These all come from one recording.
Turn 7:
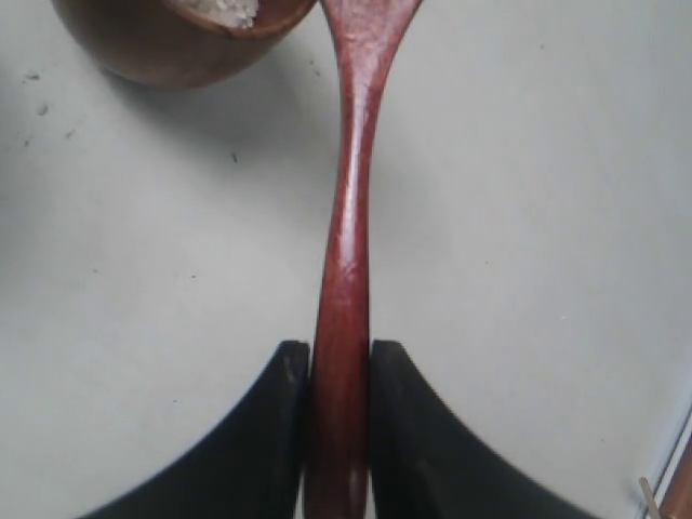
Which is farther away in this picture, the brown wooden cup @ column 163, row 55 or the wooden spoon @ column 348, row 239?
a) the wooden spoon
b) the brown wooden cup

b

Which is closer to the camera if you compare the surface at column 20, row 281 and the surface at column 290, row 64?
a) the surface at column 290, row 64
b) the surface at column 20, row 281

b

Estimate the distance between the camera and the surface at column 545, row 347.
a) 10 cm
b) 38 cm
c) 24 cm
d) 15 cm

b

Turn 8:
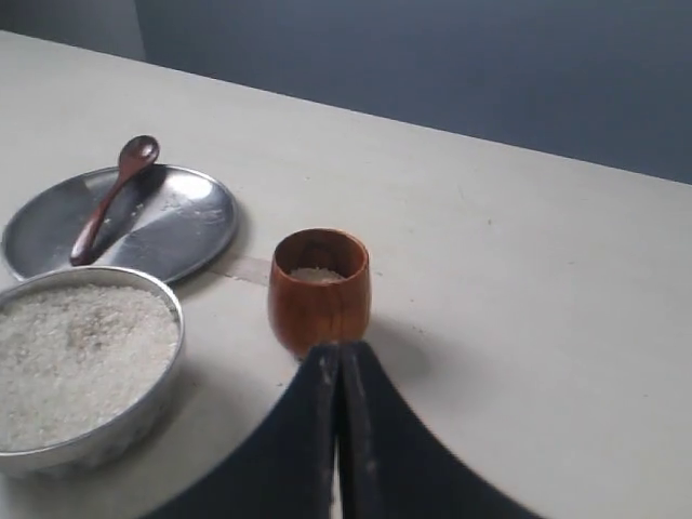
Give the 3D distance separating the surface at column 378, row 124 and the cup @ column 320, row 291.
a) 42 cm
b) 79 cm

a

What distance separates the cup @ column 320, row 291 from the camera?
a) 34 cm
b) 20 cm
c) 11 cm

a

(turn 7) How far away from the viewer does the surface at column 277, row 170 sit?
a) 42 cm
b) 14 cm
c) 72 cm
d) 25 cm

d

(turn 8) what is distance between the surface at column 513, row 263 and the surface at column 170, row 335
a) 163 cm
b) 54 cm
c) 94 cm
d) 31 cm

d

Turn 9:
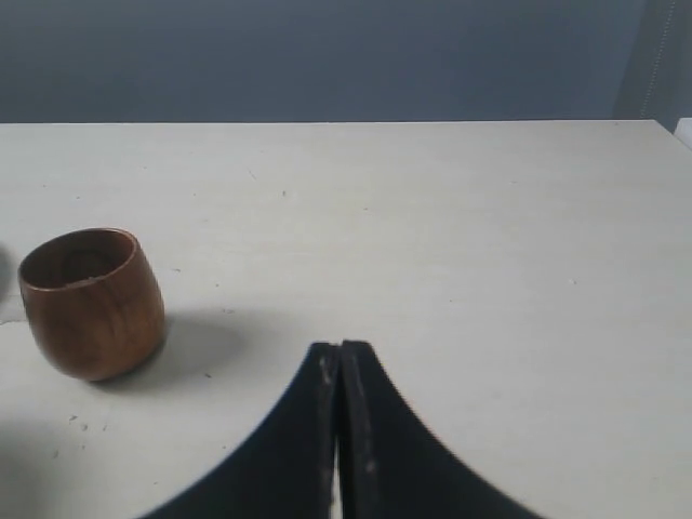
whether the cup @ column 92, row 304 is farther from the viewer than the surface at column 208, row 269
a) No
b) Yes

a

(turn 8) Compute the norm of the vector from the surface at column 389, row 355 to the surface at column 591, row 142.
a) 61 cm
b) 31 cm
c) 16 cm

a

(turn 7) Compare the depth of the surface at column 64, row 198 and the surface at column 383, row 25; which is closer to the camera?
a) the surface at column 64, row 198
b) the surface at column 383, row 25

b

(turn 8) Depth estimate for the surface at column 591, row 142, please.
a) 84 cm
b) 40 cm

a

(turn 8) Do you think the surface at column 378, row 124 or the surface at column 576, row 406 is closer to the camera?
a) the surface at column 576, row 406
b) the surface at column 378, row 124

a

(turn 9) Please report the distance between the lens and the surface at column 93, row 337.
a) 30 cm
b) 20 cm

a

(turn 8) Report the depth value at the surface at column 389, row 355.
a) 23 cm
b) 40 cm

b

